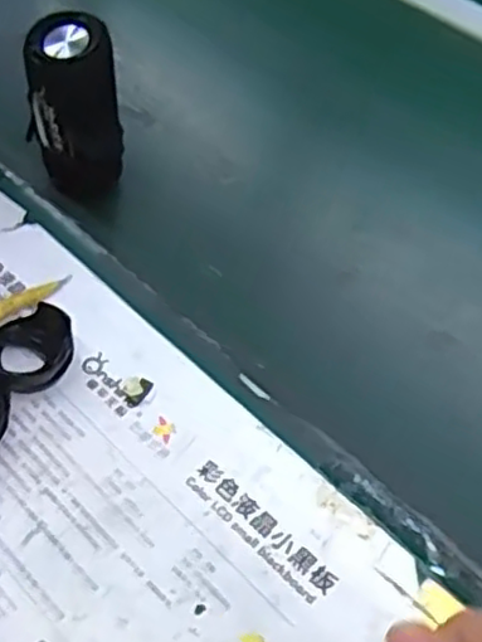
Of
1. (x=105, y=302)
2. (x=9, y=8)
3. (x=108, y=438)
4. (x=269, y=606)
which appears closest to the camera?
(x=269, y=606)

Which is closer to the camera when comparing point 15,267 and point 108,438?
point 108,438

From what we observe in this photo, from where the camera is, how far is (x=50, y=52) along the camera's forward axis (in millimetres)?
578

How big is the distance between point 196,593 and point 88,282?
0.25m

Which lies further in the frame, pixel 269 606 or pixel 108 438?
pixel 108 438

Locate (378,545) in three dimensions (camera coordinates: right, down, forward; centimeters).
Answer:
(8.2, 13.6, 49.2)

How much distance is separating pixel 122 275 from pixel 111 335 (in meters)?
0.05

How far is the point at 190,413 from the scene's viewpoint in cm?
53.9

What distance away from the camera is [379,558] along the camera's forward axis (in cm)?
48.8

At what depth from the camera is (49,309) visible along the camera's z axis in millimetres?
558

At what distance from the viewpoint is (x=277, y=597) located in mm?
468

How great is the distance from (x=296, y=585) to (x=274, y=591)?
0.01 meters

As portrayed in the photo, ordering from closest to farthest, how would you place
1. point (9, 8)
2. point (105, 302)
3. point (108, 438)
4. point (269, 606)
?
point (269, 606) → point (108, 438) → point (105, 302) → point (9, 8)

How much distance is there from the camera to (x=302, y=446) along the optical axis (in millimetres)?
531

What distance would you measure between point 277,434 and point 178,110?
0.40 meters

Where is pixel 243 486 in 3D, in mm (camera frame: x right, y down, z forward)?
(1, 106, 509)

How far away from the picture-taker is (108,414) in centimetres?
53.3

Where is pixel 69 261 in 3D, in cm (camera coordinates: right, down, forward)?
(-13.3, -4.6, 60.6)

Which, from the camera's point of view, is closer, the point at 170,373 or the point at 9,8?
the point at 170,373

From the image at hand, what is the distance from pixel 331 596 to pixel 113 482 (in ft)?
0.49

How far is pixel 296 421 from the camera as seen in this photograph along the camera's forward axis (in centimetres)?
54.4

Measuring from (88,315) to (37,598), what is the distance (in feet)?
0.69

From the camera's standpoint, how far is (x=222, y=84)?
2.941 feet
